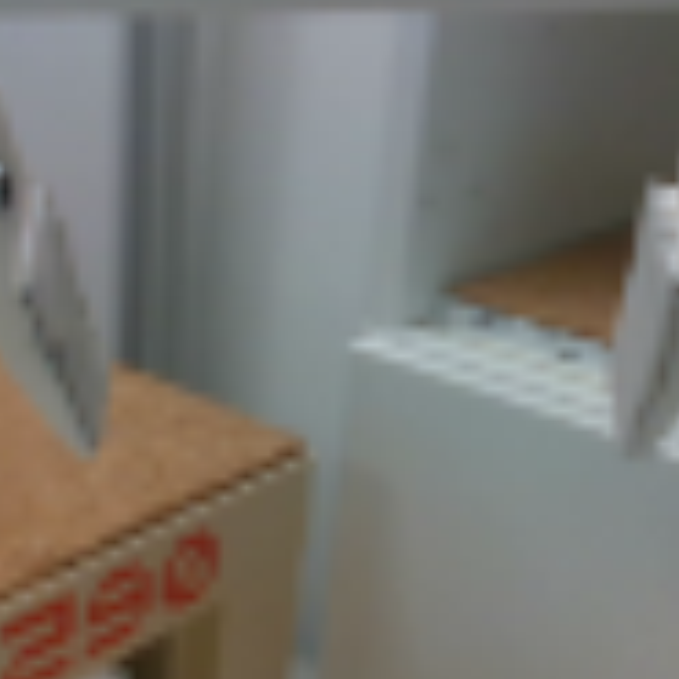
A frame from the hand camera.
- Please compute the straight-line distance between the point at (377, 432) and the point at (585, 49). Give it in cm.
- 18.7cm
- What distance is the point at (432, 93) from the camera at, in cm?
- 42.0cm
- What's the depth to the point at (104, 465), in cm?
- 36.7cm
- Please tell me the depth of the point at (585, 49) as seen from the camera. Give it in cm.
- 48.7cm
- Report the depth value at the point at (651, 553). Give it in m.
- 0.381m
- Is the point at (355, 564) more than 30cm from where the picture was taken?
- yes
